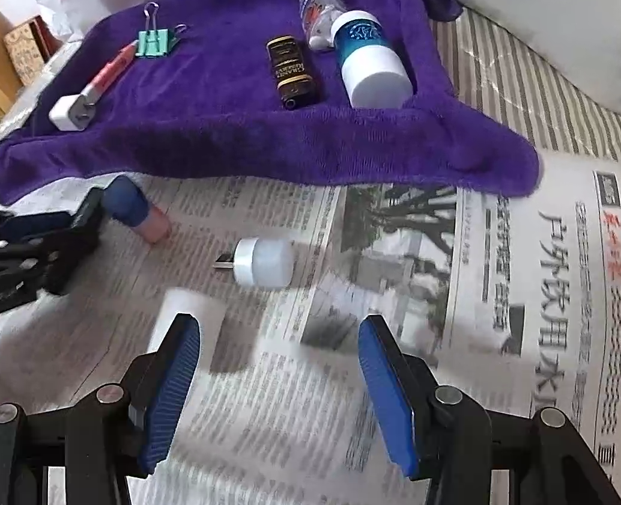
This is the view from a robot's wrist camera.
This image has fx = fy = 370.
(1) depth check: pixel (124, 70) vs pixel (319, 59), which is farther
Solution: Pixel (124, 70)
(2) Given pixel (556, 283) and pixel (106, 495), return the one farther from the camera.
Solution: Pixel (556, 283)
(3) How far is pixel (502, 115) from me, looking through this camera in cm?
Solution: 19.7 cm
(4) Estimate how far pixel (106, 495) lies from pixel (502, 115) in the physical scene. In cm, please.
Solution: 25.0 cm
